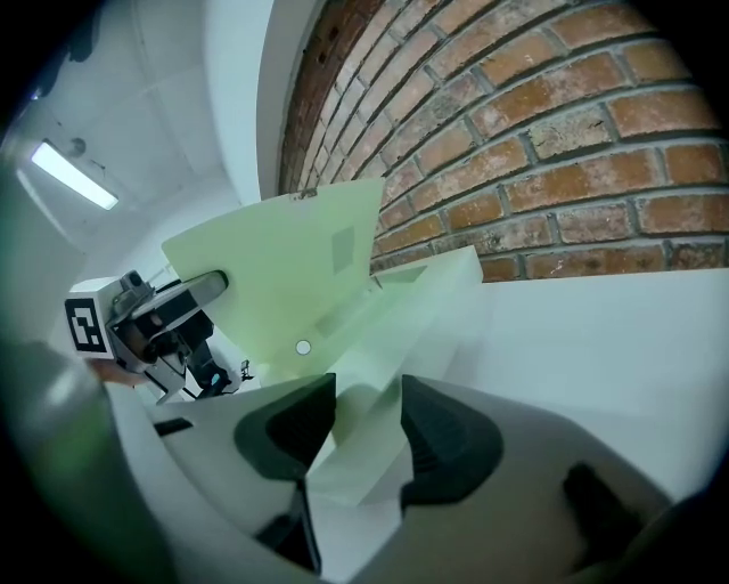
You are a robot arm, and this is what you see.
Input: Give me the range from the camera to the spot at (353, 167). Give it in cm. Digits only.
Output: 41.2
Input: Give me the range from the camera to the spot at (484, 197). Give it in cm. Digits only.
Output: 23.3
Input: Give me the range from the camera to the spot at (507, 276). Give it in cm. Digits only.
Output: 27.3
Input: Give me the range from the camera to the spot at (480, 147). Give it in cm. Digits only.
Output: 18.9
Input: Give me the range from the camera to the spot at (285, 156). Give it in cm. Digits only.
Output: 65.5
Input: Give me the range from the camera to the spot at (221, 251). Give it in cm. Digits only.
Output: 13.9
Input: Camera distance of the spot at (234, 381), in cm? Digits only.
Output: 197.6
